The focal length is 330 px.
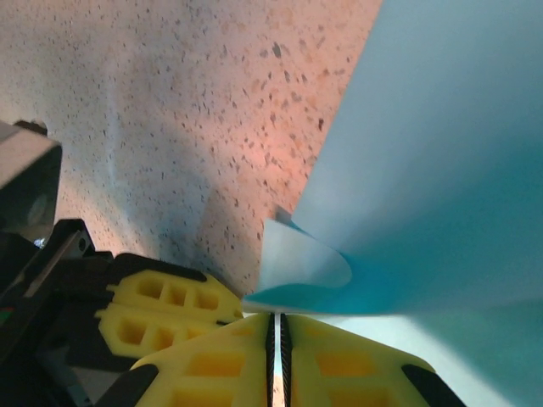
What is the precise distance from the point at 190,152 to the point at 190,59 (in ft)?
0.131

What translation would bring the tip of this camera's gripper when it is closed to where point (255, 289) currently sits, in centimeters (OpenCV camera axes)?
(-0.9, 0.1, 5.0)

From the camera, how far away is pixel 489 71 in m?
0.072

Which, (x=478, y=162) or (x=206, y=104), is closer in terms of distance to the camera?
(x=478, y=162)

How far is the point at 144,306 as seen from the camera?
126 mm

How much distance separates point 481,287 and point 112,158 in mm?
214

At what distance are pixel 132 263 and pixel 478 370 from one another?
12.7 centimetres

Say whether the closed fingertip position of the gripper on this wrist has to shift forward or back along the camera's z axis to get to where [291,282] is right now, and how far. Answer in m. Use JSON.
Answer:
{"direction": "forward", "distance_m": 0.033}

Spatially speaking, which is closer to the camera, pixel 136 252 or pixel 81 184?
pixel 136 252

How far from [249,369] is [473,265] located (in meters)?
0.060

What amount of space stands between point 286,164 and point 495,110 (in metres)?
0.063

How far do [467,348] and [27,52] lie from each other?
385 millimetres

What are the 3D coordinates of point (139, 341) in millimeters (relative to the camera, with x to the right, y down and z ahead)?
(-49, 50, 122)

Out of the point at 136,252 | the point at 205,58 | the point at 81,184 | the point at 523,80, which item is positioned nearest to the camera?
the point at 523,80

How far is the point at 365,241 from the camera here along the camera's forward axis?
0.331ft

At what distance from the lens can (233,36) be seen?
12.1 centimetres

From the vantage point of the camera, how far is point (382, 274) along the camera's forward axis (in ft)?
0.324

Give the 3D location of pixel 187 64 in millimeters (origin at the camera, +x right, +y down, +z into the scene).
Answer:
(-37, -61, 143)

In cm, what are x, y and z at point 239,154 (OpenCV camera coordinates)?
(-1.3, -2.1, 13.2)

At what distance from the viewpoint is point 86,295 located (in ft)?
0.401

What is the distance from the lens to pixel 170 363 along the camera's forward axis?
0.063m

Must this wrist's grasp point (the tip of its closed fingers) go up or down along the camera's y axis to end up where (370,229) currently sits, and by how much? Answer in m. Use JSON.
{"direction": "up", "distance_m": 0.028}

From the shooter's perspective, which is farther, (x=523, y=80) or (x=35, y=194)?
(x=35, y=194)

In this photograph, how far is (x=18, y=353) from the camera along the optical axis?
0.103m

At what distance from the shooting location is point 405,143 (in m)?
0.087

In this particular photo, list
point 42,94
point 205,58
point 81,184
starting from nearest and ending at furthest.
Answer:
point 205,58 < point 81,184 < point 42,94

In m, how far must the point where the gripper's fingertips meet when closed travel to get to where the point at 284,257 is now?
0.037
